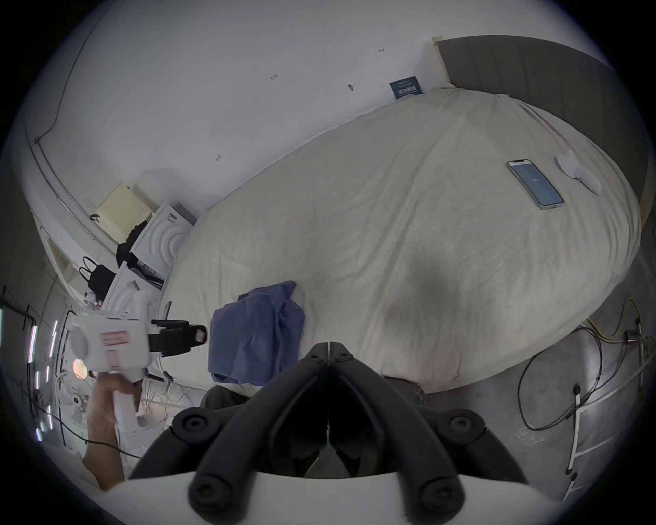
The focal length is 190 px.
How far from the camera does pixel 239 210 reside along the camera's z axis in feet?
2.67

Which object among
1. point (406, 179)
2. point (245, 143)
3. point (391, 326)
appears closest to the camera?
point (391, 326)

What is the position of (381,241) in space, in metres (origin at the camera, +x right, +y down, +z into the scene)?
(0.093, -0.037, 0.328)

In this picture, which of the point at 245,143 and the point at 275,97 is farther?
the point at 245,143

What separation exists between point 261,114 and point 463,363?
138.2cm

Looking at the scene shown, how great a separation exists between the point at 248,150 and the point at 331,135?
2.081ft

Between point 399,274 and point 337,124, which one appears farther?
point 337,124

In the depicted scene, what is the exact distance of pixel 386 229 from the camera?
0.34m

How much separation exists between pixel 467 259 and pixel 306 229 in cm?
34.0

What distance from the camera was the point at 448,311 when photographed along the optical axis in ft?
0.71

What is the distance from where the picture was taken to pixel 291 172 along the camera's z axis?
0.74 meters

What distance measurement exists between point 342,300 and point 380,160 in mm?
393

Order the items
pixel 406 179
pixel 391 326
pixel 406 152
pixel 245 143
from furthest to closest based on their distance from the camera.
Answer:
pixel 245 143 > pixel 406 152 > pixel 406 179 > pixel 391 326

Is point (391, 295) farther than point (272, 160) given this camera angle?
No

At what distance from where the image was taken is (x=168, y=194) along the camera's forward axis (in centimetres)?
128.0

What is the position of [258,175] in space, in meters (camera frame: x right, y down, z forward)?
(-0.418, -0.520, 1.038)

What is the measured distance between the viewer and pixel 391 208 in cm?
35.9

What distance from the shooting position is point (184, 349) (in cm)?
21.6

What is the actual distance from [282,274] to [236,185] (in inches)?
48.37

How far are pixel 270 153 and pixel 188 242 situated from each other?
31.84 inches

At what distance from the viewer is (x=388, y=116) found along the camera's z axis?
65.5 cm

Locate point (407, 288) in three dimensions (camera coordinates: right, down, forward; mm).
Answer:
(114, 37, 261)

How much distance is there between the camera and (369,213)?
0.38 metres
